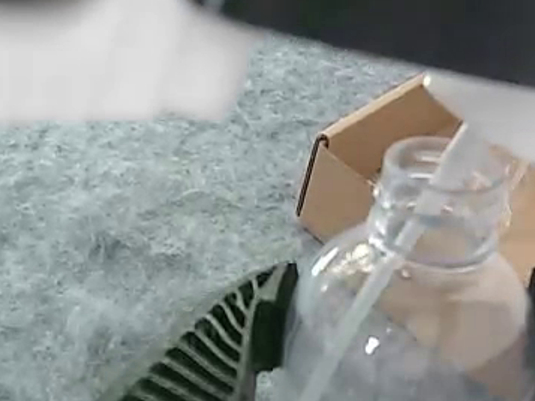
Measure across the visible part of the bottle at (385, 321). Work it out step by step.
Actual span ≈ 3.9 cm
Edge pixels: (291, 313), (528, 335)
Apparent span = √((528 − 291)² + (335 − 313)²) = 238 px
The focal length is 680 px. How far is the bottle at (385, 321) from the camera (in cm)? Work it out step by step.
Distance from the camera = focal length × actual span / apparent span = 680 × 3.9 / 238 = 11.1 cm
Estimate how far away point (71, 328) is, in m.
0.243
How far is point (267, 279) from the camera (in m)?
0.121
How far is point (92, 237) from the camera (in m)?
0.272
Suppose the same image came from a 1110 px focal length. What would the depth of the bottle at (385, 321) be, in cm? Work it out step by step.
Distance from the camera = focal length × actual span / apparent span = 1110 × 3.9 / 238 = 18.2 cm
